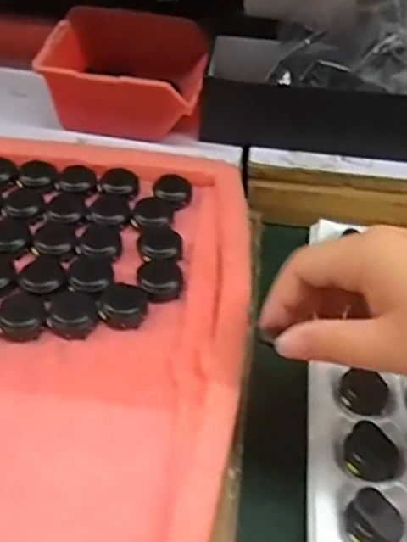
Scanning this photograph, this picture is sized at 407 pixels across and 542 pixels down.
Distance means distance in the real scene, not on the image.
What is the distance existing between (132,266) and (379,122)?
23.0 cm

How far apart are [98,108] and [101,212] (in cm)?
10.1

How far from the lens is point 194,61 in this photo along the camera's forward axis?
1.791ft

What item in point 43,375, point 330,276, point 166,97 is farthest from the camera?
point 166,97

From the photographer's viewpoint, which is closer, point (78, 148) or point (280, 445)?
point (280, 445)

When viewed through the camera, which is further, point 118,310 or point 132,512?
point 118,310

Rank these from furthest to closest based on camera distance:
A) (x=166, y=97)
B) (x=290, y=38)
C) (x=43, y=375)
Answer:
(x=290, y=38) → (x=166, y=97) → (x=43, y=375)

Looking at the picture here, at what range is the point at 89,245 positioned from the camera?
0.418 m

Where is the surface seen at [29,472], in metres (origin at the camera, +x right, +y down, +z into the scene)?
(-0.088, 0.101, 0.314)

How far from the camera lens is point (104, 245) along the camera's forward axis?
0.420m

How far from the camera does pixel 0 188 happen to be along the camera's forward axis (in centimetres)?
45.3

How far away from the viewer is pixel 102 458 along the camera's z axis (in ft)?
1.053

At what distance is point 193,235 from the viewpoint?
43.3cm

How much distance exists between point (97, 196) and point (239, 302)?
0.456 feet

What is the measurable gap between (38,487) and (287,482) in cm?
17.9

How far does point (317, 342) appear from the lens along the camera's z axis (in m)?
0.288

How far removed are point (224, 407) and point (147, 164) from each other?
0.722 feet

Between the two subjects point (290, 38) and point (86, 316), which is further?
point (290, 38)

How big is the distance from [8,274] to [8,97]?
214 mm

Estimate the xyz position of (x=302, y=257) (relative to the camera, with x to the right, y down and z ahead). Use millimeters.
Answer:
(47, -7, 303)

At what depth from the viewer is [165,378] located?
1.153 ft

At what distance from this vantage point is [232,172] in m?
0.478

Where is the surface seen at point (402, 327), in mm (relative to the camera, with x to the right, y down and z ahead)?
(84, 24, 268)
